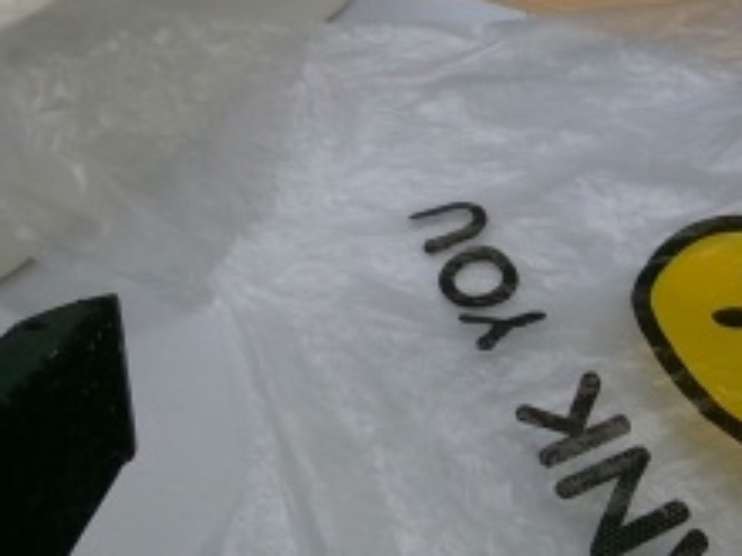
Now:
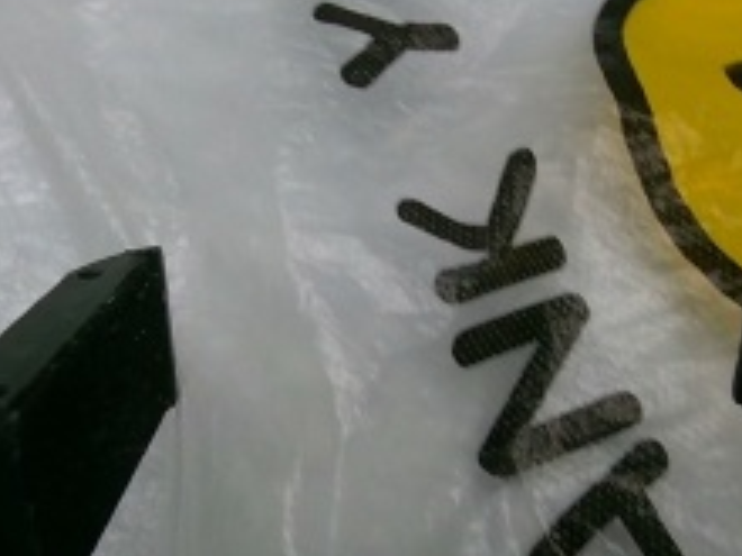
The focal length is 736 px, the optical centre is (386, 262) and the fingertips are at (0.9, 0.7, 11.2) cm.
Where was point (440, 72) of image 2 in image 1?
[533, 332]
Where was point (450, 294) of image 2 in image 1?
[550, 460]
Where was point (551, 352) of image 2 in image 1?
[626, 481]
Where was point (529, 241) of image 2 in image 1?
[601, 421]
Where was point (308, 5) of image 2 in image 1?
[454, 312]
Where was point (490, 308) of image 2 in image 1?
[581, 463]
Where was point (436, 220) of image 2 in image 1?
[541, 417]
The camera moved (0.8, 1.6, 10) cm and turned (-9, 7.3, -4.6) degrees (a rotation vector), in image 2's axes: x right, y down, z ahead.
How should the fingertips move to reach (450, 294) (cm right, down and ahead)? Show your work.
Same point in image 1: (550, 460)
Lens distortion: too large to triangulate
Depth: about 12.4 cm
Right of the camera = (x - centre x) * depth / focal length = (450 - 386) * 12.4 / 736 = 1.1 cm
Down from the camera = (y - centre y) * depth / focal length = (294 - 262) * 12.4 / 736 = 0.5 cm
Offset = (right, down, depth) - fingertips = (1.1, 0.5, 12.4) - (0.9, 0.7, 11.2) = (0.2, -0.2, 1.2) cm
Would the fingertips close on that exact spot? maybe
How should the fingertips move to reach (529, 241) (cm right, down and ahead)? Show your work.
Same point in image 1: (601, 421)
Lens distortion: too large to triangulate
Depth: about 12.9 cm
Right of the camera = (x - centre x) * depth / focal length = (529 - 386) * 12.9 / 736 = 2.5 cm
Down from the camera = (y - centre y) * depth / focal length = (241 - 262) * 12.9 / 736 = -0.4 cm
Offset = (right, down, depth) - fingertips = (2.5, -0.4, 12.9) - (0.9, 0.7, 11.2) = (1.6, -1.1, 1.7) cm
Would the fingertips close on that exact spot? no
